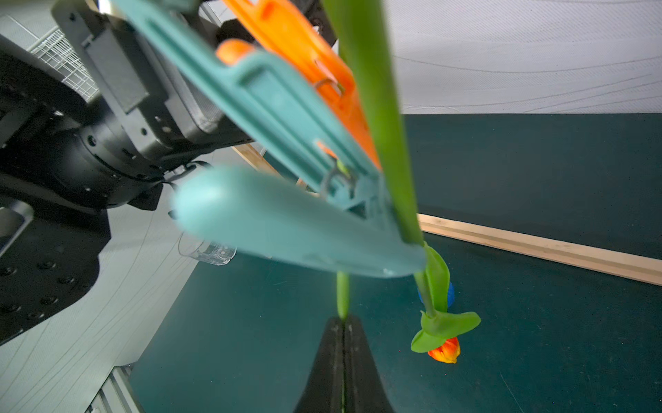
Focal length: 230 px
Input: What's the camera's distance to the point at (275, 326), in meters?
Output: about 0.415 meters
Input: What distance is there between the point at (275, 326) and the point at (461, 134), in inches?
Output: about 19.5 inches
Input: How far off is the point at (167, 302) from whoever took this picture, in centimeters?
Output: about 59.0 centimeters
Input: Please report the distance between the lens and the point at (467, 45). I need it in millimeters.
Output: about 406 millimeters
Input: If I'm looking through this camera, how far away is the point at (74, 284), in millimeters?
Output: about 150 millimeters
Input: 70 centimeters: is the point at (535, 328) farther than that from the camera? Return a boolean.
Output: false
